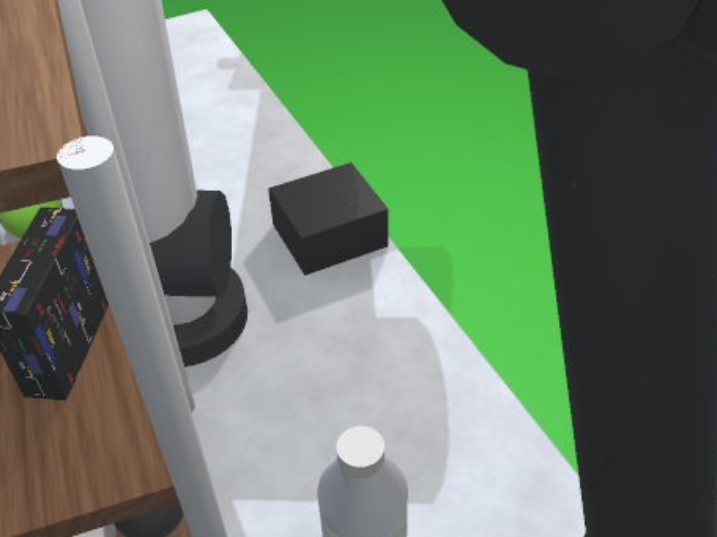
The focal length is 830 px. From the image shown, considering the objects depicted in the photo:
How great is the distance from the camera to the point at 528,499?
2.200ft

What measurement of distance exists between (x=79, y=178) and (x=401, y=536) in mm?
369

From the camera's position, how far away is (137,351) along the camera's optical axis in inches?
13.57

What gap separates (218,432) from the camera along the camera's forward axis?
727mm

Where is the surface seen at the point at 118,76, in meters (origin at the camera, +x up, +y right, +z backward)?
(0.140, -0.175, -0.607)

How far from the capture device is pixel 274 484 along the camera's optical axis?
2.257 ft

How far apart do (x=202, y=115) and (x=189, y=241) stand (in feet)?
1.394

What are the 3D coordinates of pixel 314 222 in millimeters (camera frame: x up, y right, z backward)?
(46, -45, -843)

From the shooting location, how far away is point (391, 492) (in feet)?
1.730

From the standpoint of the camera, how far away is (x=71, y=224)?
469 millimetres

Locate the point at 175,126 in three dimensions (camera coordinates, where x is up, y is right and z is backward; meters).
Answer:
(0.112, -0.145, -0.660)

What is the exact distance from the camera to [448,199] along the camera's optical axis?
1992 mm

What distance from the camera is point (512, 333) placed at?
1.682 metres

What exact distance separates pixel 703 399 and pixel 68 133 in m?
0.287

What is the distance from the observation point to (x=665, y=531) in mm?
413
